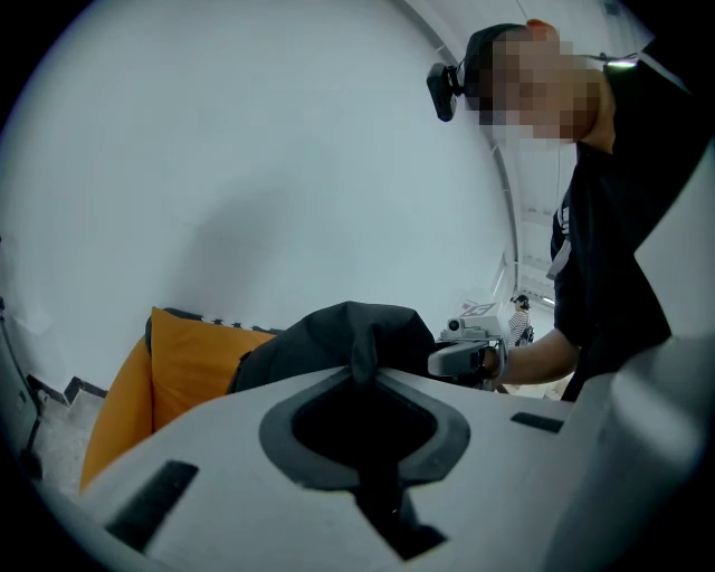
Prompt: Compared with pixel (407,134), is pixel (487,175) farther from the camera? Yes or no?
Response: yes

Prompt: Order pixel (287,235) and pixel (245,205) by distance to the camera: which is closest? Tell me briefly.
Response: Pixel (245,205) is in front.

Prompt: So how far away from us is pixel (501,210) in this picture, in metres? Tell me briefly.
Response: Roughly 1.611 m from the viewpoint.

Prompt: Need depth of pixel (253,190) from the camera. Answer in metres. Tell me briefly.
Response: Maybe 0.415 m.

